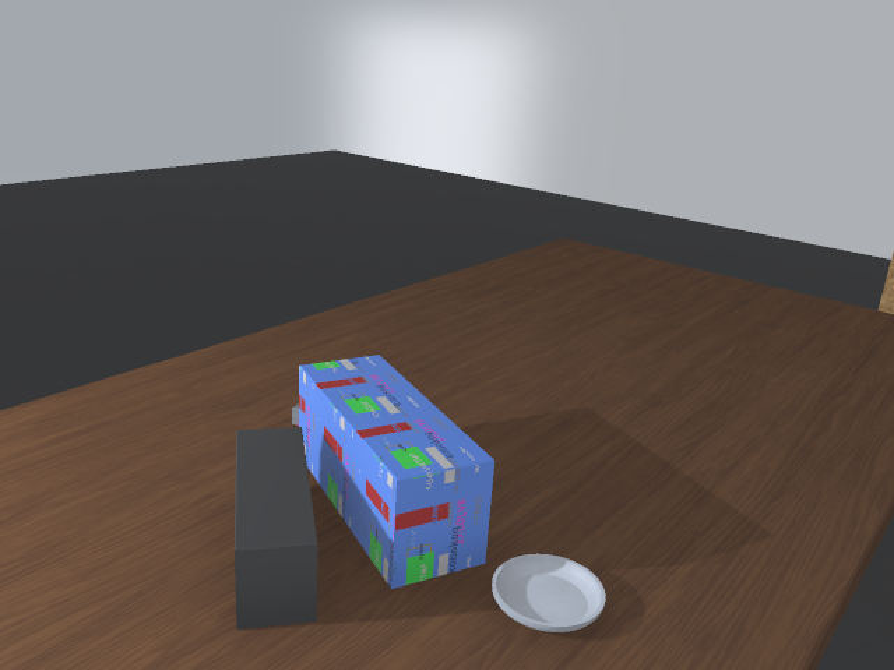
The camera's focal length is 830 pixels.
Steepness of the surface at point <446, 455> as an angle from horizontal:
0 deg
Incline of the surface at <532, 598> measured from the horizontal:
0 deg
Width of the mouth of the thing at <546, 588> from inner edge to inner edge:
6.0 centimetres
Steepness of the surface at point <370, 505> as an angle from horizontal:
90 deg
